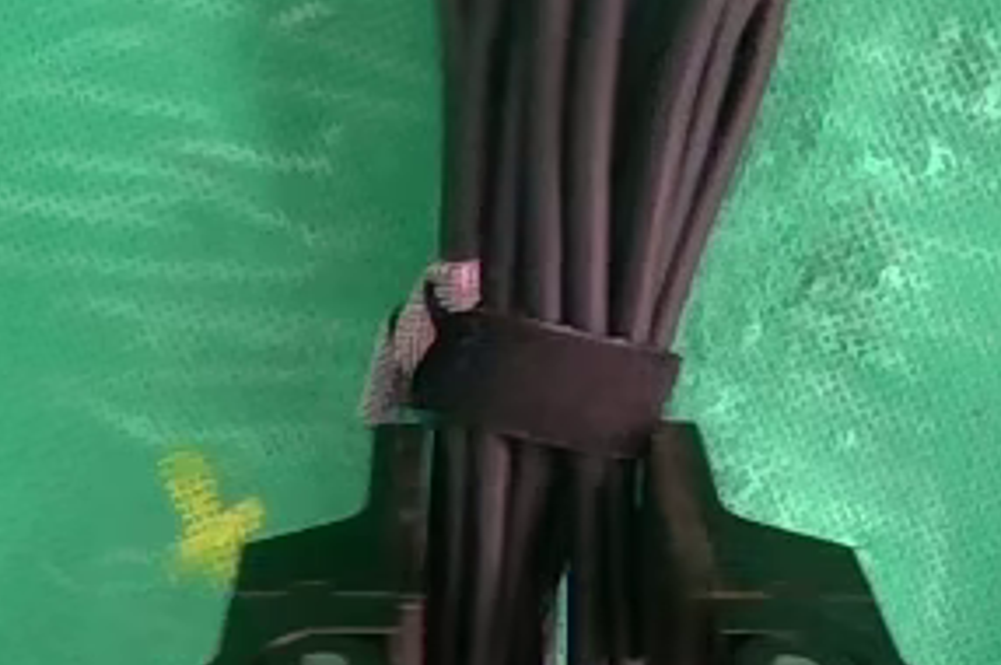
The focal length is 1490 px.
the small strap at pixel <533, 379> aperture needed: 0.4 in
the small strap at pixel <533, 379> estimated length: 0.9 in
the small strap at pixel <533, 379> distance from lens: 5.5 in
